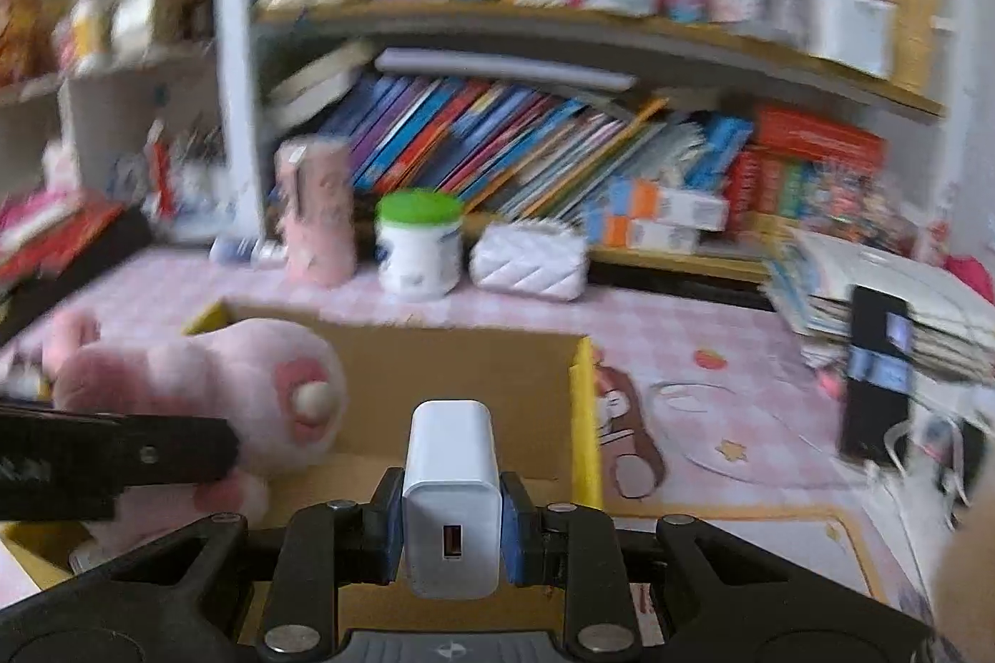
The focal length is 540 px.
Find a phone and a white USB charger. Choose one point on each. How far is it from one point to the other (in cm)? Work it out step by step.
Phone: pixel (875, 374), depth ≈ 35.4 cm
White USB charger: pixel (449, 495), depth ≈ 11.4 cm
Gap in the image plane ≈ 37.3 cm
Depth gap = 35.4 - 11.4 = 24.0 cm
Total distance = sqrt(gap in the image plane^2 + depth gap^2) = sqrt(37.3^2 + 24.0^2) = 44.4 cm
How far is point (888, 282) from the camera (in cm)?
39.9
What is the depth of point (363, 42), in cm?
61.2
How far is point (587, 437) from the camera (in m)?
0.234
